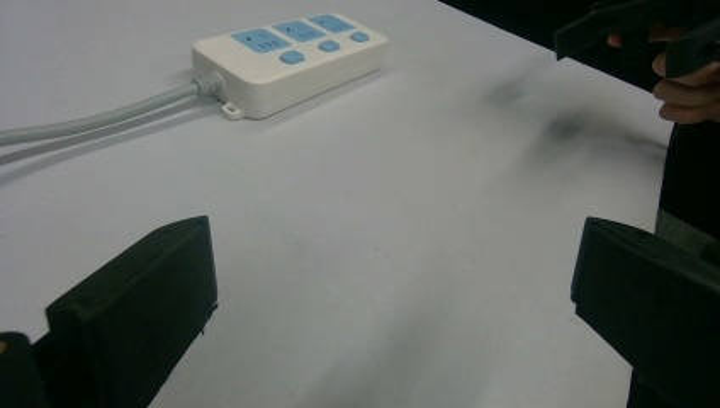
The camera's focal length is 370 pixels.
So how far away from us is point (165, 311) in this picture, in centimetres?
Approximately 6.9 centimetres
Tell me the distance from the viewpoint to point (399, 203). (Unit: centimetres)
Approximately 23.2 centimetres
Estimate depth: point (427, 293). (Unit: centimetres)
Approximately 19.0 centimetres
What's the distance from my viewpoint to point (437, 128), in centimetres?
Approximately 30.4 centimetres
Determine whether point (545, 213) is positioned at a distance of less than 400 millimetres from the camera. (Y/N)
Y
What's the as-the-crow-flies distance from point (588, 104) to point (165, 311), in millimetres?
Approximately 469 millimetres
